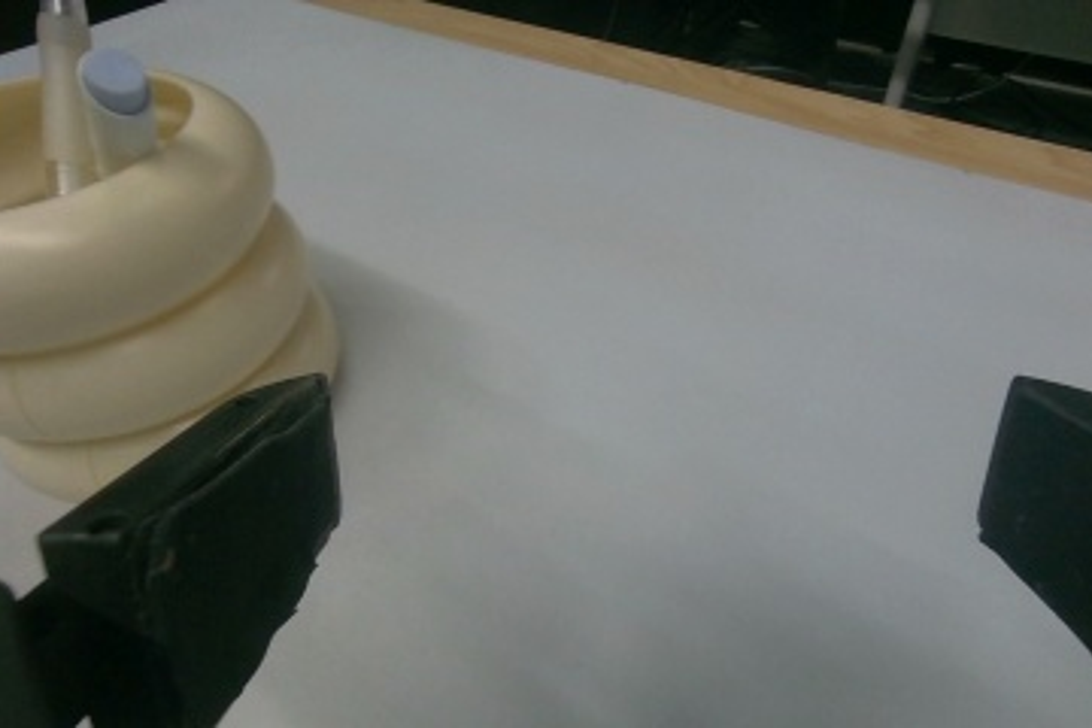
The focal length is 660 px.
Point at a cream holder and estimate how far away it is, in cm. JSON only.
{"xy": [138, 307], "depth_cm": 15.4}
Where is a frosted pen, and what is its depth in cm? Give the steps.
Position in the image: (116, 95)
Endpoints: (108, 50), (130, 163)
Span in pixels = sqrt((130 - 108)^2 + (163 - 50)^2) = 115 px
Actual span: about 2.5 cm
Depth = focal length * actual span / span in pixels = 660 * 2.5 / 115 = 14.3 cm
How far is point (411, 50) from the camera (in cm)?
45.0
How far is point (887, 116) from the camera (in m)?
0.412
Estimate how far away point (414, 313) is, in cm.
26.1
